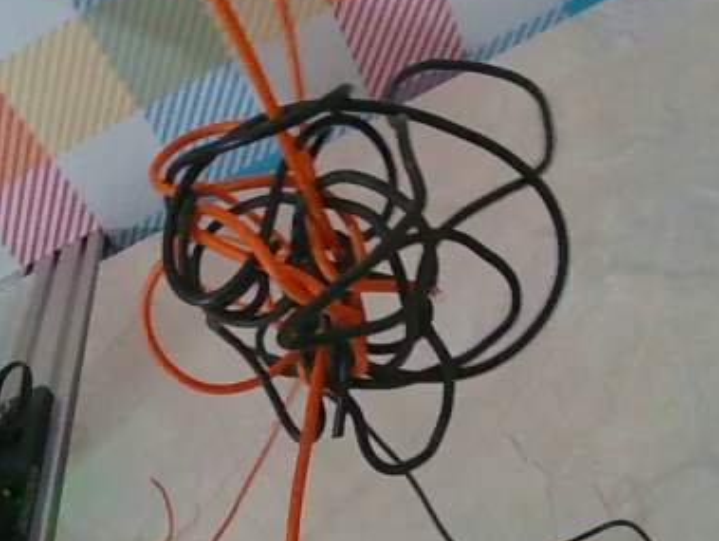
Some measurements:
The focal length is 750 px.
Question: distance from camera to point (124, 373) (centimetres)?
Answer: Looks like 45.2 centimetres.

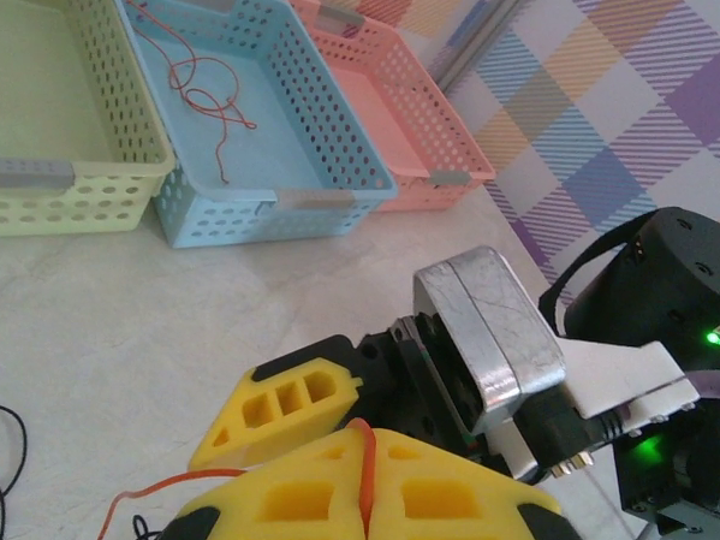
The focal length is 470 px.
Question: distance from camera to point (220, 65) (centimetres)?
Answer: Looks like 54.2 centimetres.

